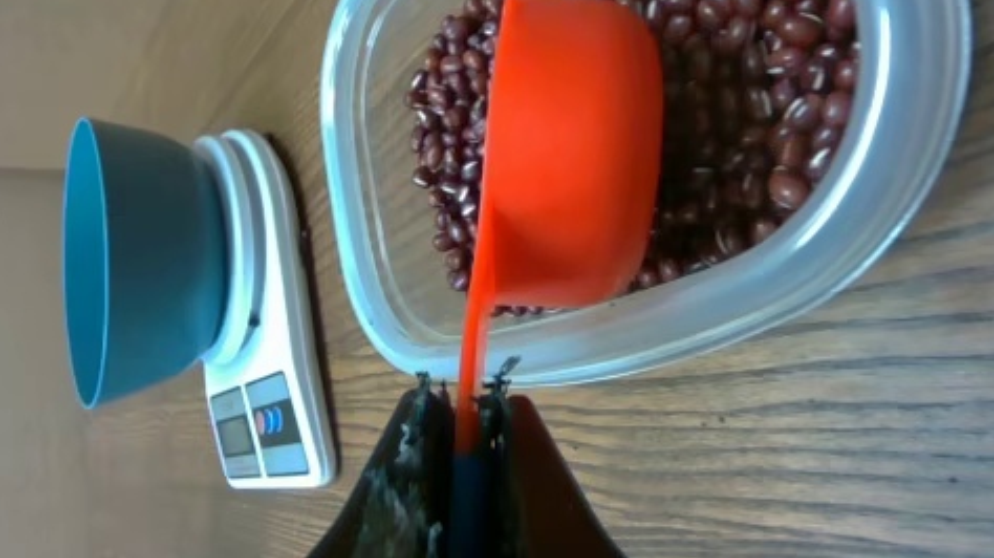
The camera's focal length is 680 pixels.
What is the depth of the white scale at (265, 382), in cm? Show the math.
Actual size: about 20.9 cm
Edge pixels: (222, 132), (281, 488)
Size in the image = sqrt((281 - 222)^2 + (488 - 132)^2) = 361 px
Depth = focal length * actual size / size in the image = 680 * 20.9 / 361 = 39.4 cm
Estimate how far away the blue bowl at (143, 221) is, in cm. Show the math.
Actual size: about 13.9 cm
Edge pixels: (144, 131), (144, 387)
Size in the image = 387 - 131 = 256 px
Depth = focal length * actual size / size in the image = 680 * 13.9 / 256 = 36.9 cm
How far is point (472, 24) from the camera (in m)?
0.195
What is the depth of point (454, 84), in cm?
19.9
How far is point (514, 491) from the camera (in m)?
0.066
